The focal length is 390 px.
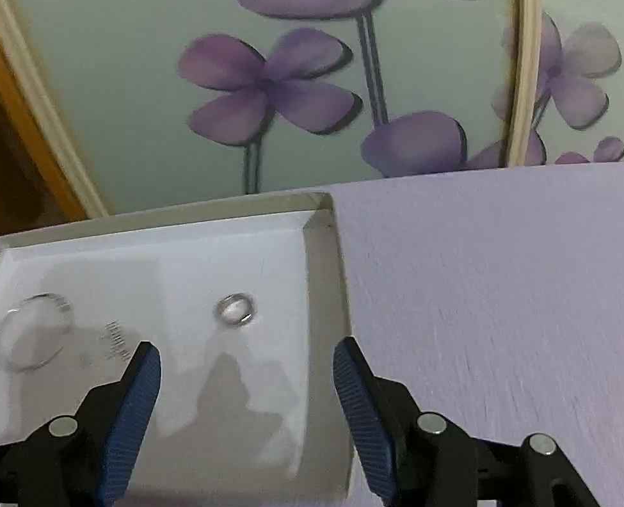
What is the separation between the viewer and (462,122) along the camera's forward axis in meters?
0.629

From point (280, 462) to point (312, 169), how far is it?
576mm

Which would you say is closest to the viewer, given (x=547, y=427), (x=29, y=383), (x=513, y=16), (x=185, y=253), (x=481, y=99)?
(x=547, y=427)

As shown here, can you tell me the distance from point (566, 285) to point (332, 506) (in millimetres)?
190

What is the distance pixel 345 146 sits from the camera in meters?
0.656

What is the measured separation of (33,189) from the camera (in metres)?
1.694

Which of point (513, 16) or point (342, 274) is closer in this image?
point (342, 274)

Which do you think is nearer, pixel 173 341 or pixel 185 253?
pixel 173 341

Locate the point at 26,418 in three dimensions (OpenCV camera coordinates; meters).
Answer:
(-0.172, 0.106, 0.182)

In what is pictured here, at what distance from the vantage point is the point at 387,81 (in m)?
0.574

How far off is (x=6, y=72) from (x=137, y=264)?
517 mm

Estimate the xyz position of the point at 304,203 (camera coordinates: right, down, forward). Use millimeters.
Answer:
(-5, -34, 267)

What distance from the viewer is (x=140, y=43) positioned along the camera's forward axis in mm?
493

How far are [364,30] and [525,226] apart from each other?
40.5 centimetres

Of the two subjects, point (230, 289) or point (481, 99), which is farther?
point (481, 99)

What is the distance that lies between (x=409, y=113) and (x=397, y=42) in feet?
0.415

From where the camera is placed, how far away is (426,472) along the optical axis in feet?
0.230

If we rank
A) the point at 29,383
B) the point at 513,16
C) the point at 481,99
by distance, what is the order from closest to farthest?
the point at 29,383 < the point at 513,16 < the point at 481,99

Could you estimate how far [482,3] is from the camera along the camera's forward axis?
47.5 centimetres

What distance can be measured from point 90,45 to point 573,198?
652 mm

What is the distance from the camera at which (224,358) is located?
0.210 metres

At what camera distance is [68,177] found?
629 mm

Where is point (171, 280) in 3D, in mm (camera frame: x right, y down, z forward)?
(-94, 19, 254)
